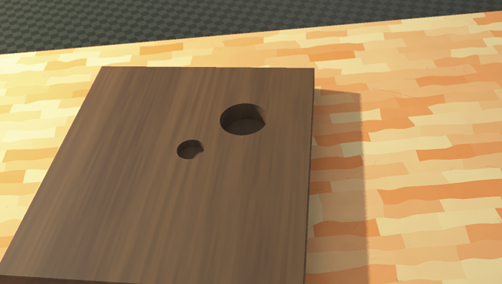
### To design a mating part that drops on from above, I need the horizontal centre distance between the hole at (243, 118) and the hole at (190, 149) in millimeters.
45

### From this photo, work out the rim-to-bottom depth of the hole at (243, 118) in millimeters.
16

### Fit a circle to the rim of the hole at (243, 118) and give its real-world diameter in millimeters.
34

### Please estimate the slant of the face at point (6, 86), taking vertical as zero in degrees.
90

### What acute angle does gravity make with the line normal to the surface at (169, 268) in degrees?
0

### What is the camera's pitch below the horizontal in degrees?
44

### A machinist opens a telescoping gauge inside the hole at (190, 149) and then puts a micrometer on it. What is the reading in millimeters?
19

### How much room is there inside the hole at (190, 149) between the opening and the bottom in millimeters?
7

